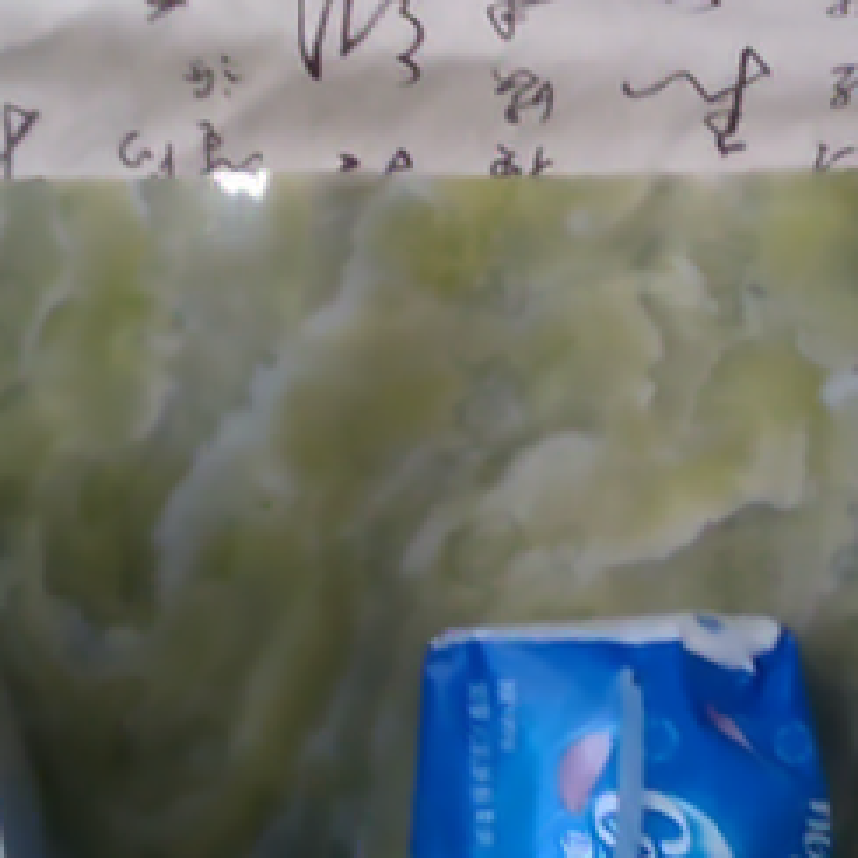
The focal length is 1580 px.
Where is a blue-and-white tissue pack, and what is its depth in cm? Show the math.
Location: (586, 716)
Opposite edges: (416, 773), (822, 784)
Span in the image = √((822 - 416)² + (784 - 773)²) = 406 px
Physical span ≈ 10.4 cm
Depth = focal length × physical span / span in the image = 1580 × 10.4 / 406 = 40.5 cm
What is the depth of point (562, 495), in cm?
44.0
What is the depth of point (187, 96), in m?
0.438
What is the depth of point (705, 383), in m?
0.443
